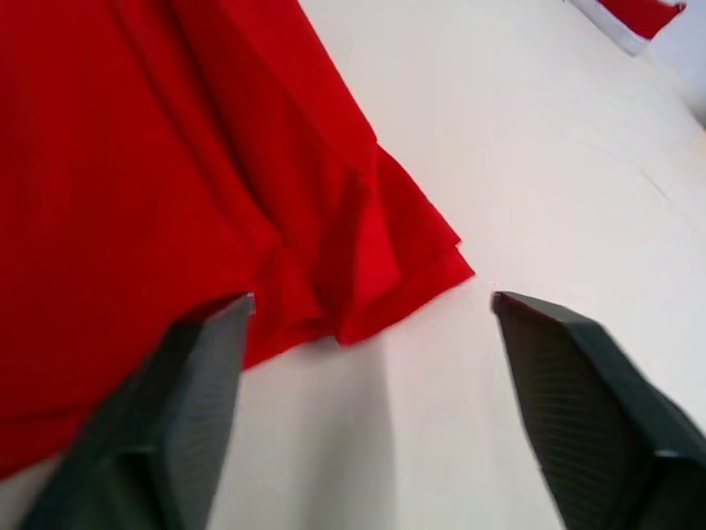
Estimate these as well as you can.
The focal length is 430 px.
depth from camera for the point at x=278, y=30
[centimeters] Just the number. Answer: 17.2
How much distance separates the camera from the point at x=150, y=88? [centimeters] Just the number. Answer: 15.2
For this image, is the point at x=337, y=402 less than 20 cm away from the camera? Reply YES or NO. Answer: YES
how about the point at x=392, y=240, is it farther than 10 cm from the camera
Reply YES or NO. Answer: YES
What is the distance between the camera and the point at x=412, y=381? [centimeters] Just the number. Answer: 12.0
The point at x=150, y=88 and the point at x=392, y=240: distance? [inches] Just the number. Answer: 4.0
